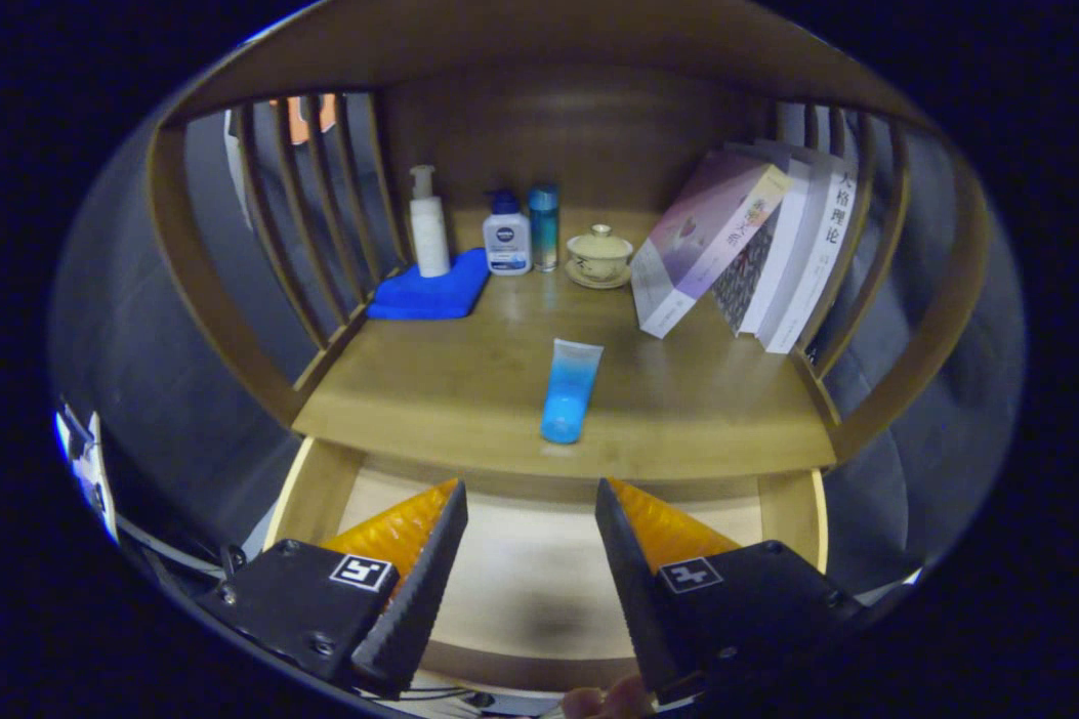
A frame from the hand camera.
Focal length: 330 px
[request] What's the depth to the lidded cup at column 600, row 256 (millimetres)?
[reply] about 367 mm
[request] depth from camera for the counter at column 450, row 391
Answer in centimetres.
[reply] about 28.6 cm
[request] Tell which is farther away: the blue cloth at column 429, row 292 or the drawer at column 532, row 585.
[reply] the blue cloth
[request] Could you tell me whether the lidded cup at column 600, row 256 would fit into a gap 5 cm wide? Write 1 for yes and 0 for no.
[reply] 0
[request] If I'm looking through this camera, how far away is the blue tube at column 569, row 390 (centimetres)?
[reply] about 25.0 cm
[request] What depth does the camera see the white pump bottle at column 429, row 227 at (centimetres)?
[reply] about 39.5 cm
